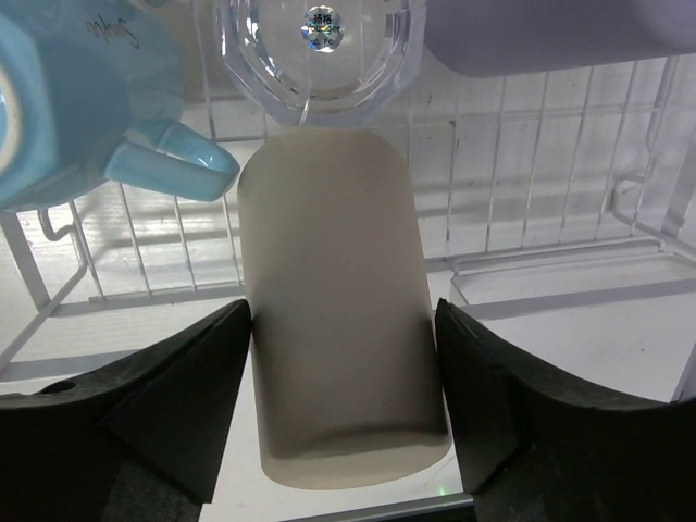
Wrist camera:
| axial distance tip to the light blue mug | 34 millimetres |
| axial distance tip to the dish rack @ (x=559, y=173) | 166 millimetres |
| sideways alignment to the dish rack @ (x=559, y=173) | 152 millimetres to the right |
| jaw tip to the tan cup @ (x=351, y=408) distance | 41 millimetres |
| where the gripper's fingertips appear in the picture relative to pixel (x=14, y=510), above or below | above |
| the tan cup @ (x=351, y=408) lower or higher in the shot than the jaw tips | lower |
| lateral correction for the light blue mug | 69 millimetres to the left |
